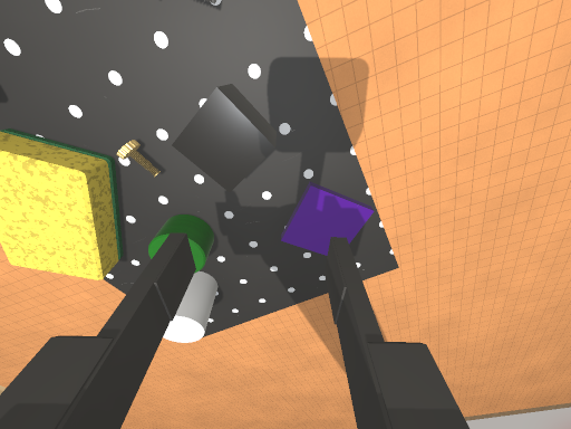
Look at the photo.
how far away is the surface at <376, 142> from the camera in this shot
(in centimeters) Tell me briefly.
The depth of the surface at <376, 142> is 15.0 centimeters.
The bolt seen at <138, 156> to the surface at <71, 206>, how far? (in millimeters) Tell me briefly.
Straight-line distance, the bolt seen at <138, 156> to the surface at <71, 206>: 50 millimeters.
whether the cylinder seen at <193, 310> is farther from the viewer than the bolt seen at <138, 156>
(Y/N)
Y
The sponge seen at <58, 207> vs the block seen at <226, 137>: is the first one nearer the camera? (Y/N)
N
